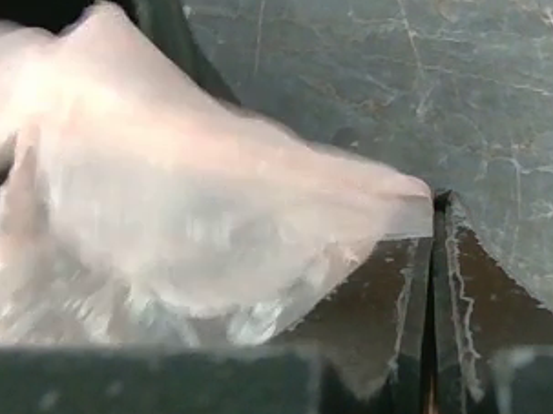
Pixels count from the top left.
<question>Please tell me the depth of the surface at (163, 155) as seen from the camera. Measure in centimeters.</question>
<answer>Somewhere near 14.8 centimeters.</answer>
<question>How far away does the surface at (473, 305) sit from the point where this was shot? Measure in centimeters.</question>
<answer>Estimated at 8.8 centimeters.</answer>
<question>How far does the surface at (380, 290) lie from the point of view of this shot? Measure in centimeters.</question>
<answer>9.5 centimeters from the camera.</answer>
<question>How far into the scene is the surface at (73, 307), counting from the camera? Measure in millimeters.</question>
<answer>About 163 millimeters from the camera.</answer>
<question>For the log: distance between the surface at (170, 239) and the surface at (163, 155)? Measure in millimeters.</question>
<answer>About 15 millimeters, straight-line.</answer>
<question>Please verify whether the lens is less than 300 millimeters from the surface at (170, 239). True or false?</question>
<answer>True</answer>
